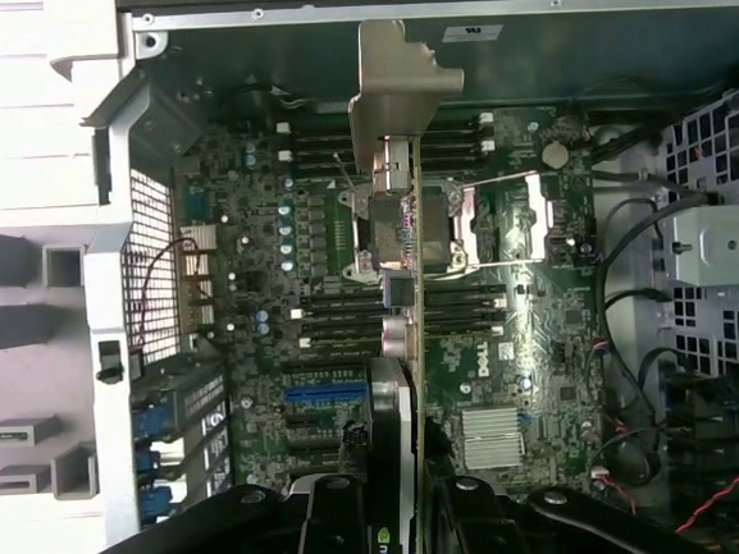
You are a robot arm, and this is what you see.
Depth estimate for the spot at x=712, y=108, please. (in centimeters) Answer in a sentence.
Along the camera's viewing axis, the spot at x=712, y=108 is 34.3 centimeters out.
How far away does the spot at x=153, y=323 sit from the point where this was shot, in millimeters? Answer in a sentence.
The camera is separated from the spot at x=153, y=323 by 298 millimeters.
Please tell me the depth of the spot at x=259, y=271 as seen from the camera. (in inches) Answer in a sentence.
From the viewpoint of this photo, the spot at x=259, y=271 is 14.8 inches away.
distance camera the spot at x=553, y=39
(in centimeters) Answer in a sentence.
The range from the camera to the spot at x=553, y=39 is 27.5 centimeters.
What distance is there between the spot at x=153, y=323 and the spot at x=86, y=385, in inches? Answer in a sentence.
Measured in 3D, the distance from the spot at x=153, y=323 to the spot at x=86, y=385 is 5.5 inches.
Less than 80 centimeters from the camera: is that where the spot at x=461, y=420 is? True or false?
true
